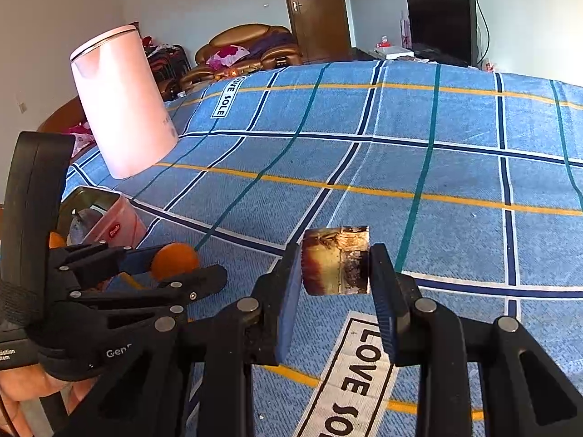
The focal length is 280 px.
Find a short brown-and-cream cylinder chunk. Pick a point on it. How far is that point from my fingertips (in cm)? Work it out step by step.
Where the fingertips would meet: pixel (335, 256), depth ≈ 12.9 cm
Short brown-and-cream cylinder chunk: pixel (336, 260), depth ≈ 11.5 cm
Ahead = object depth - fingertip depth = 11.5 - 12.9 = -1.4 cm
Right of the fingertips ≈ 0.0 cm
Down from the fingertips ≈ -0.2 cm
Straight-line distance = √(ahead² + right² + down²) = √((-1.4)² + 0.0² + (-0.2)²) = 1.4 cm
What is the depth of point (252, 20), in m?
3.518
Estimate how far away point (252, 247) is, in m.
0.202
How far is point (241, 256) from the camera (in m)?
0.196
